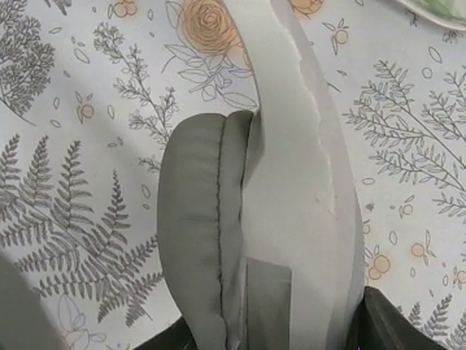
In image terms, the vertical direction the earcup at column 203, row 161 must move to reach the headphones at column 261, row 229 is down.
Horizontal side of the earcup at column 203, row 161 where the fingertips appear: right
